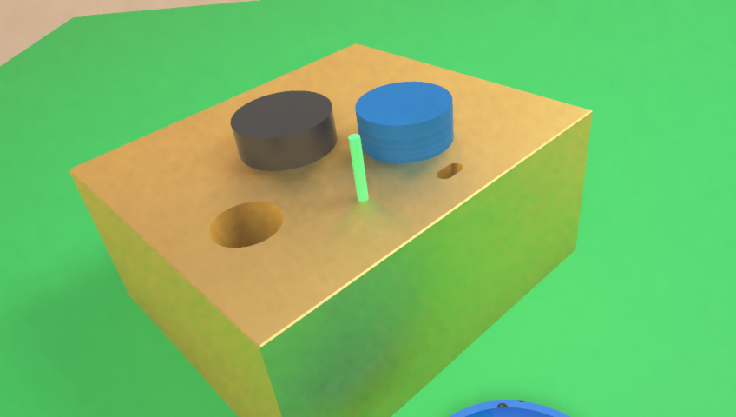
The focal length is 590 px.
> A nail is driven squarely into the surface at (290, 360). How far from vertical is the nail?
Roughly 90 deg.
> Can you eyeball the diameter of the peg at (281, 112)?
Roughly 1.7 in.
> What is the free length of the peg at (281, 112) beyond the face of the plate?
Roughly 0.6 in.
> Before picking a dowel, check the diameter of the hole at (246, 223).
Roughly 1.1 in.
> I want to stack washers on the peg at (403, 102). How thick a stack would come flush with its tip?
Roughly 0.7 in.
